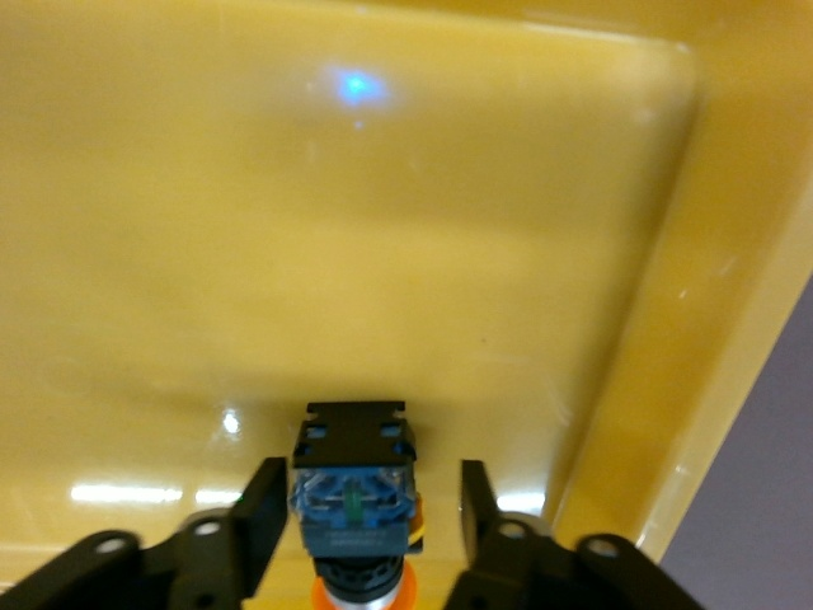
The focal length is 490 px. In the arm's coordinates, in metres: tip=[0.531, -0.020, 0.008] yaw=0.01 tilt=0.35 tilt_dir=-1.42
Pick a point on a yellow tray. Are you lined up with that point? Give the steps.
Yellow tray: pixel (521, 219)
Going straight down, the gripper lands at: (377, 485)
Error right in the picture ≈ 0.043 m
Error up in the picture ≈ 0.088 m
Picture right, in the arm's axes = (cos(yaw), sin(yaw)) = (cos(0.01), sin(0.01)) = (1.000, 0.010)
Picture up, in the arm's axes = (-sin(yaw), cos(yaw)) = (-0.010, 1.000)
Move = error right × picture right + error up × picture up = 0.043 × (1.000, 0.010) + 0.088 × (-0.010, 1.000) = (0.042, 0.088) m
New position = tip + move = (0.531, -0.020) + (0.042, 0.088) = (0.573, 0.068) m
Length of the move = √(0.042² + 0.088²) = 0.098 m
Lined up (within 0.02 m)? 0.098 ≥ 0.02, so no
